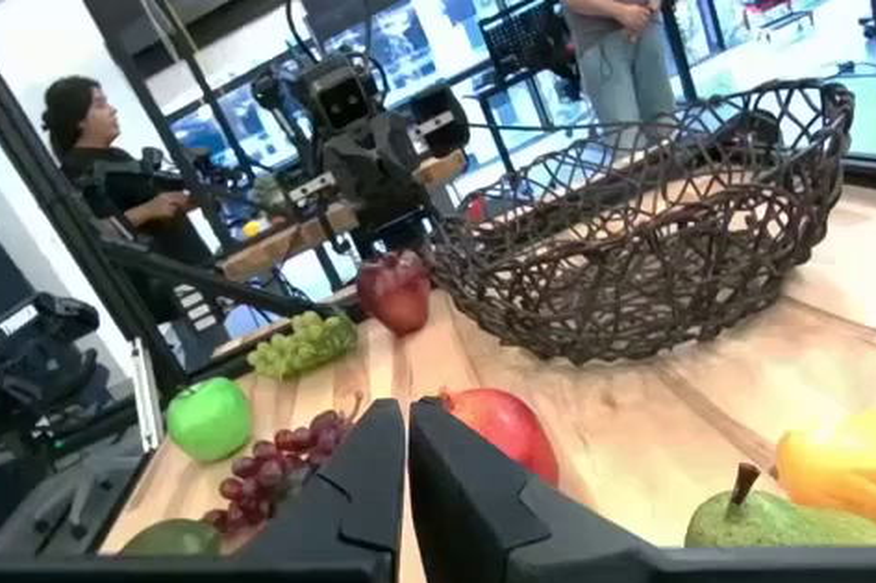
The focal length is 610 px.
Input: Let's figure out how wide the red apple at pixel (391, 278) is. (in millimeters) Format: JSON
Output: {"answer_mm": 76}
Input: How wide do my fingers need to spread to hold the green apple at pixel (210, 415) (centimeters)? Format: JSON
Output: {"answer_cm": 8.1}
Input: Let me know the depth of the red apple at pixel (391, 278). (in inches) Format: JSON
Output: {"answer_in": 25.4}
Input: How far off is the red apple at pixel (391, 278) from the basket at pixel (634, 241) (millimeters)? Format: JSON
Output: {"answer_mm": 311}
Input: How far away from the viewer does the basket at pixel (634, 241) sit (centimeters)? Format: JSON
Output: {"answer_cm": 36.2}
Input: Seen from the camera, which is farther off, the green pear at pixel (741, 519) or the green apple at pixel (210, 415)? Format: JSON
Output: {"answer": "green apple"}
